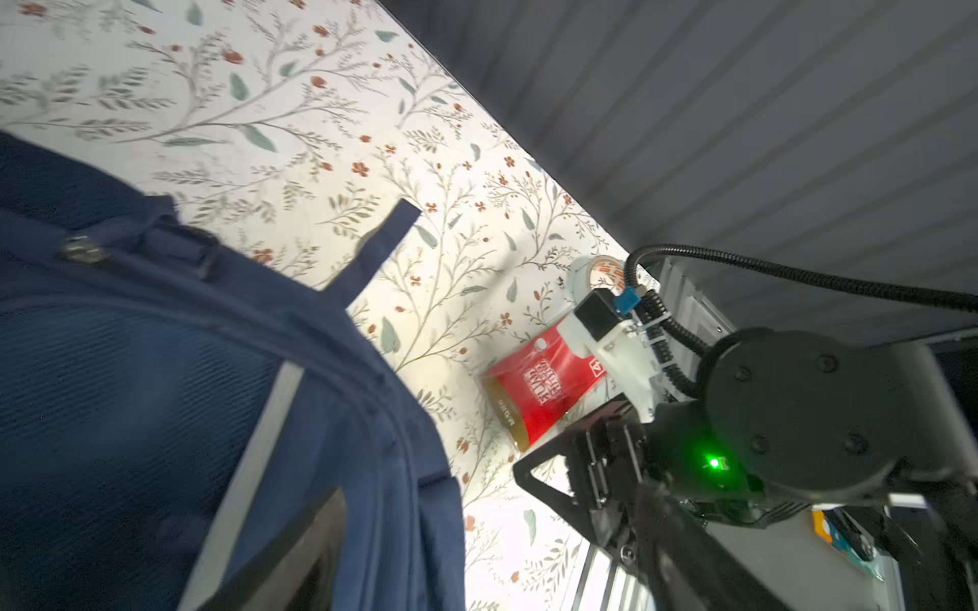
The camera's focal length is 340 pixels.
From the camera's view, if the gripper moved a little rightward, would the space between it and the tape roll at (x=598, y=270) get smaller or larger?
Smaller.
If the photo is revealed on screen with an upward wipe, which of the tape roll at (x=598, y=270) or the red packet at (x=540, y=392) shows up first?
The red packet.
